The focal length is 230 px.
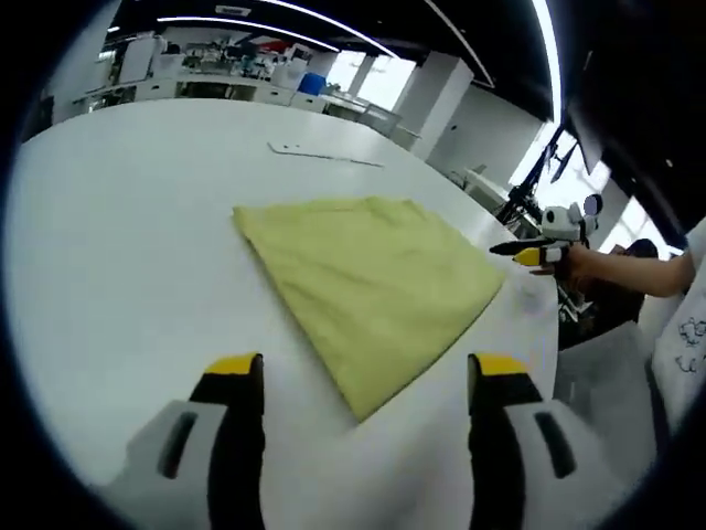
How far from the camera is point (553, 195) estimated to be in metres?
3.18

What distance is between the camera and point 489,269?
362mm

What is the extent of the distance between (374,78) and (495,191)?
5.18 metres

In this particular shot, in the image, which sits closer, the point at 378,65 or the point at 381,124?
the point at 381,124

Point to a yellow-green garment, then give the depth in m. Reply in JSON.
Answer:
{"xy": [370, 282], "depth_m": 0.214}

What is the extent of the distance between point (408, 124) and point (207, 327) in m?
4.86

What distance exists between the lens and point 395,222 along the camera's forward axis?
1.071ft

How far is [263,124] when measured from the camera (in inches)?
19.15

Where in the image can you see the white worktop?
(110,221)

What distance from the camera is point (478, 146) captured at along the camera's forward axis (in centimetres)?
427.8

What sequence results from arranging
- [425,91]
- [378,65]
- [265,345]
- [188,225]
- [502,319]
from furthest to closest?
[378,65] → [425,91] → [502,319] → [188,225] → [265,345]

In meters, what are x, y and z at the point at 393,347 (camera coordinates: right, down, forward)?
(0.023, 0.067, 0.169)

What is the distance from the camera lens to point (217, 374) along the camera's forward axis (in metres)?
0.08

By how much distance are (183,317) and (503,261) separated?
54.8cm

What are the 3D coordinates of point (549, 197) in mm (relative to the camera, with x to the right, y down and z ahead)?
(3515, -1175, 3221)

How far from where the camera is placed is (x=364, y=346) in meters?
0.16

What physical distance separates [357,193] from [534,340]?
1.209 feet

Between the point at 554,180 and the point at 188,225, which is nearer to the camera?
the point at 188,225

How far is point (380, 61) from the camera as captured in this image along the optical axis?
15.115 ft
